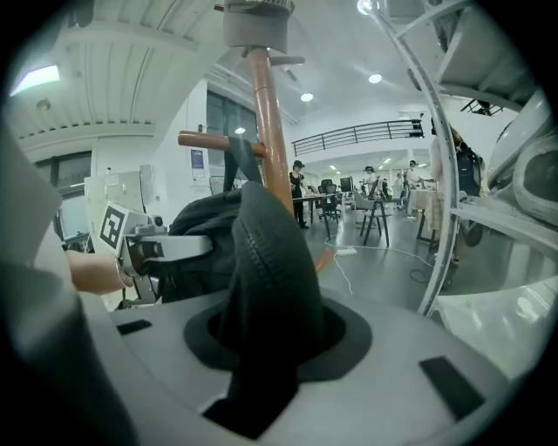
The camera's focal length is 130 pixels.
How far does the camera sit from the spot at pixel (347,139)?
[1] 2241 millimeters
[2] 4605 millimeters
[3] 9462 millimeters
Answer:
[2] 4605 millimeters
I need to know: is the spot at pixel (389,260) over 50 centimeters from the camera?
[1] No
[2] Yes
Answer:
[2] Yes
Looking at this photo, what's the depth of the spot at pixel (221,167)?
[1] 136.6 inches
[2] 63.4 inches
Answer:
[1] 136.6 inches
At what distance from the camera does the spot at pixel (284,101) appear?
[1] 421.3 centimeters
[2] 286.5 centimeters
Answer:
[1] 421.3 centimeters
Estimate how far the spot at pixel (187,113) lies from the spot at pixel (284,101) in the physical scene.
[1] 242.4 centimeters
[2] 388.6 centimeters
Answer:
[2] 388.6 centimeters
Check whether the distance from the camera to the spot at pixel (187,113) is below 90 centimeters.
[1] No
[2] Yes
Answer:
[1] No
